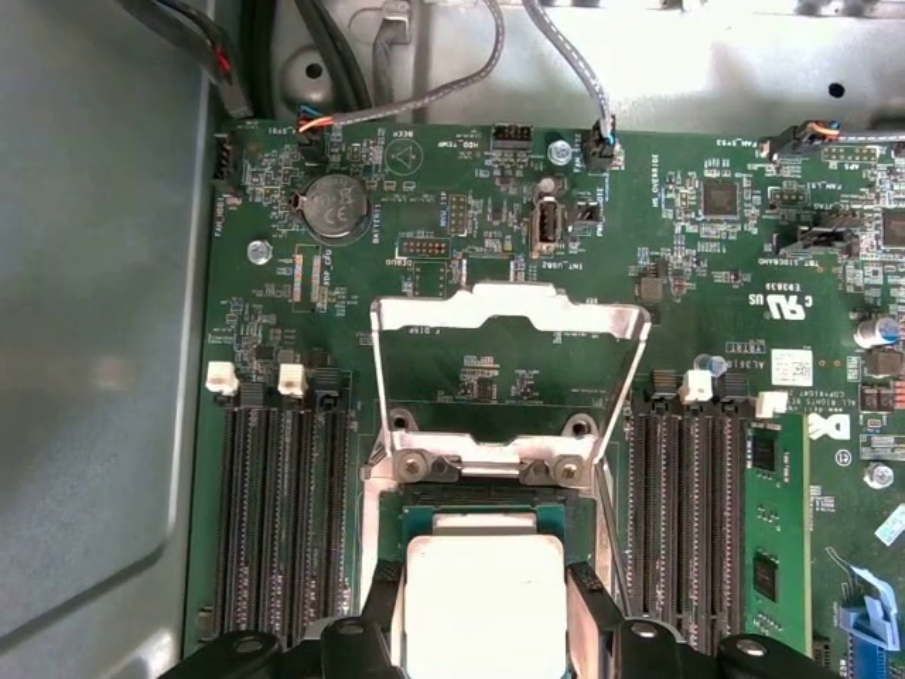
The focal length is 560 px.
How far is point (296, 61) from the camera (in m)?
0.20
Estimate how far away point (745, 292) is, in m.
0.18
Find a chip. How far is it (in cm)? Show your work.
Position in the image: (721, 194)
Opposite edges: (720, 181), (720, 217)
Apparent size = 217 − 181 = 36 px
Physical size ≈ 1.2 cm
Distance from the camera = focal length × physical size ÷ apparent size = 560 × 1.2 ÷ 36 = 18.7 cm
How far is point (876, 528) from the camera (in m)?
0.17
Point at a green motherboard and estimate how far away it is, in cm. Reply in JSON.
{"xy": [758, 260], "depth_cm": 17.7}
